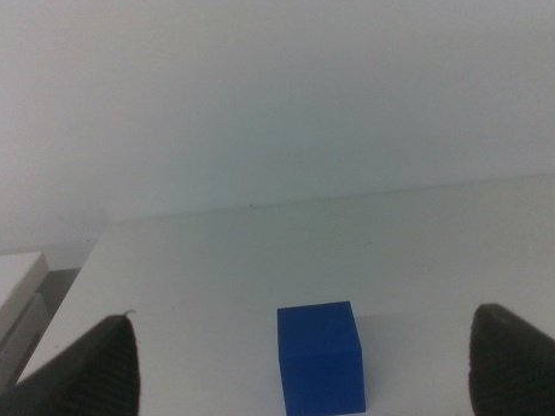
(1) farther from camera: the spot at pixel (53, 404) or the spot at pixel (404, 316)?
a: the spot at pixel (404, 316)
b: the spot at pixel (53, 404)
Solution: a: the spot at pixel (404, 316)
(2) Which is farther away in this picture, the spot at pixel (485, 60) or the spot at pixel (262, 367)?
a: the spot at pixel (262, 367)
b: the spot at pixel (485, 60)
Solution: b: the spot at pixel (485, 60)
(3) Tell me the distance from the camera to the spot at pixel (547, 357).
a: 150 millimetres
b: 89 millimetres
Solution: b: 89 millimetres
(4) For the log: distance between the spot at pixel (485, 60) and the spot at pixel (547, 357)?
a: 555 millimetres
b: 315 millimetres
Solution: a: 555 millimetres
(5) What's the range from the camera to the spot at pixel (342, 42)?
a: 1259 millimetres
b: 119 millimetres
c: 574 millimetres
d: 262 millimetres
Solution: c: 574 millimetres
(6) Can you measure the spot at pixel (70, 199) to the spot at pixel (53, 404)?
a: 1200 millimetres
b: 432 millimetres
c: 854 millimetres
d: 607 millimetres
Solution: d: 607 millimetres
(7) depth from camera for the spot at pixel (70, 199)
a: 650 millimetres
b: 326 millimetres
c: 1297 millimetres
Solution: a: 650 millimetres
(8) Roughly how far is the spot at pixel (404, 316) from the spot at pixel (262, 367) in the actual scene?
a: 119 millimetres
b: 63 millimetres
c: 226 millimetres
d: 33 millimetres
Solution: a: 119 millimetres
